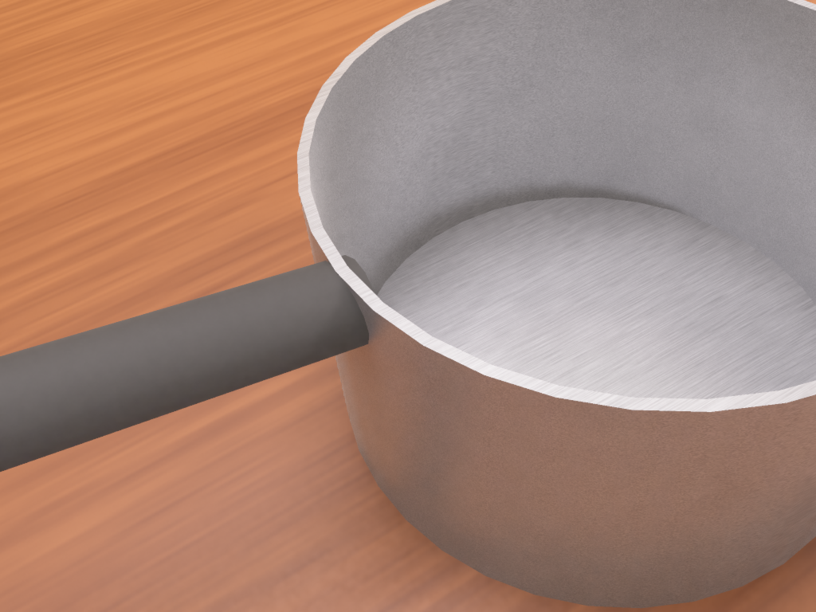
**Question:** depth from camera for the spot at pixel (763,565)
Measure in cm.
**Answer:** ~25 cm

**Question:** Looking at this photo, what's the depth of the spot at pixel (237,356), in cm?
**Answer:** ~19 cm

**Question:** I want the one farther from the camera, the spot at pixel (382,21) or the spot at pixel (747,387).
**Answer:** the spot at pixel (382,21)

**Question:** Could you estimate how far the spot at pixel (569,215) is from the camera, in cm?
**Answer:** ~35 cm

